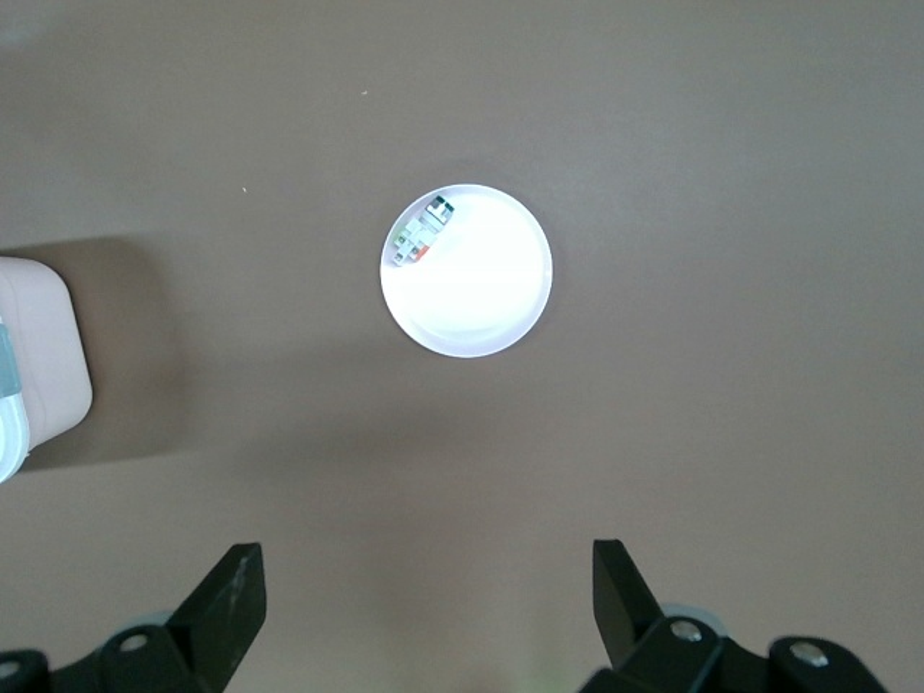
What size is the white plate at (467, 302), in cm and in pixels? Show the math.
Actual size ≈ 18.5 cm
Opposite edges: (466, 185), (466, 357)
Size in the image = 357 - 185 = 172 px
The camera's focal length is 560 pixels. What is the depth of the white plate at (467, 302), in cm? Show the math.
Depth = focal length · actual size / size in the image = 560 · 18.5 / 172 = 60.2 cm
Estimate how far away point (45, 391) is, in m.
0.556
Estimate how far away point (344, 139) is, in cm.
59.8
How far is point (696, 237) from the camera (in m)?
0.603
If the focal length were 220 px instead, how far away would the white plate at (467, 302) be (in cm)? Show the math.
Depth = focal length · actual size / size in the image = 220 · 18.5 / 172 = 23.7 cm
